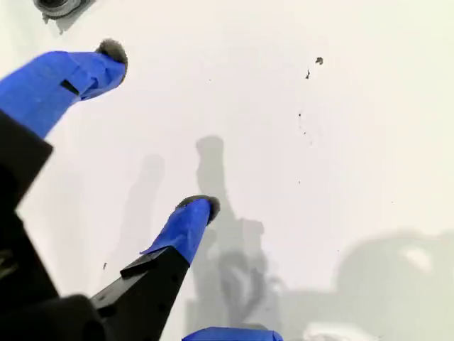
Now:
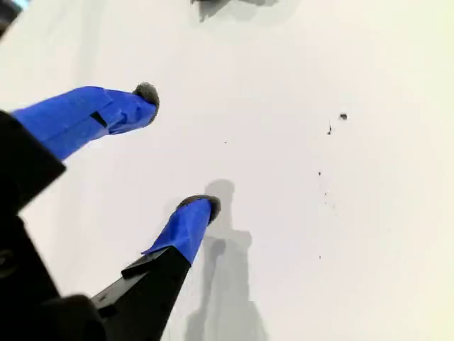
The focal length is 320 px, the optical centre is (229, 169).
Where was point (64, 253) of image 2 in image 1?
[68, 179]
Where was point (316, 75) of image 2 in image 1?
[304, 30]
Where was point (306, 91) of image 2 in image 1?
[294, 46]
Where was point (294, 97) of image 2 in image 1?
[283, 50]
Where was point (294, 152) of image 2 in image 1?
[284, 103]
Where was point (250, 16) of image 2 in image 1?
out of view
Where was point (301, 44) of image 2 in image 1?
out of view
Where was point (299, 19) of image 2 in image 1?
out of view
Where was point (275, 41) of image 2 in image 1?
out of view
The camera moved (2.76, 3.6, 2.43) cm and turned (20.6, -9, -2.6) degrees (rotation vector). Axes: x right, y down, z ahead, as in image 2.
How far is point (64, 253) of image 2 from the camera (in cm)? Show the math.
Match in image 1: (68, 179)
Lens distortion: small
With the camera's turn undone = (68, 179) rotated by (-20.6, 9, 2.6) degrees = (115, 290)
Shift in x = 115 − 64 = 51 px
Pixels from centre = 115 − 229 = -114 px
Depth = (focal length × move right − pixels from centre × move ahead) / shift = (320 × 2.76 − (-114) × 2.43) / 51 = (883.2 − (-277.02)) / 51 = 1160.22 / 51 = 22.7 cm
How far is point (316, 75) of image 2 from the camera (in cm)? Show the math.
Match in image 1: (304, 30)
Lens distortion: small
With the camera's turn undone = (304, 30) rotated by (-20.6, 9, 2.6) degrees = (355, 154)
Shift in y = 154 − 75 = 79 px
Pixels from centre = 154 − 169 = -15 px
Depth = (focal length × move down − pixels from centre × move ahead) / shift = (320 × 3.6 − (-15) × 2.43) / 79 = (1152 − (-36.45)) / 79 = 1188.45 / 79 = 15.0 cm
